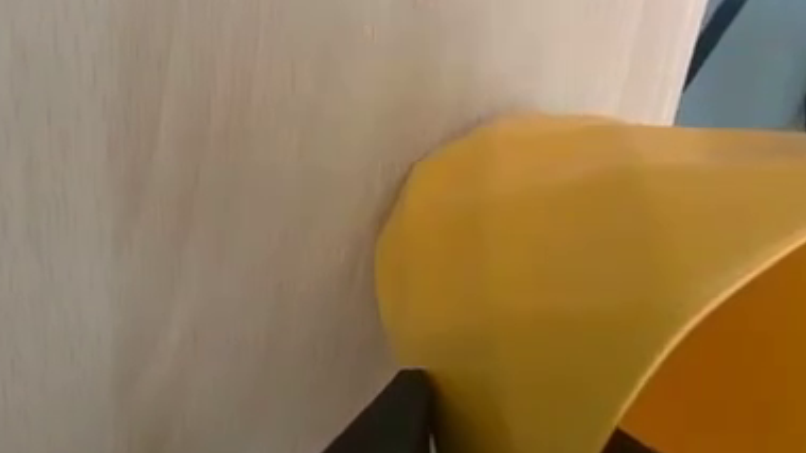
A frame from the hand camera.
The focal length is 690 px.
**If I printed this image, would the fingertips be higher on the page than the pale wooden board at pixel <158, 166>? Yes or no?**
no

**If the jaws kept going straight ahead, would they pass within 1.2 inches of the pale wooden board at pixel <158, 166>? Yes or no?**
no

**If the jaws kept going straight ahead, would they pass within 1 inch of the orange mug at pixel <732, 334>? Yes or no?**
no

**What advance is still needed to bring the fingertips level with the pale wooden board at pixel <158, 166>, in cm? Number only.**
3.2

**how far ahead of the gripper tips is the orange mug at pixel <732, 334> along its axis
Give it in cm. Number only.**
3.1

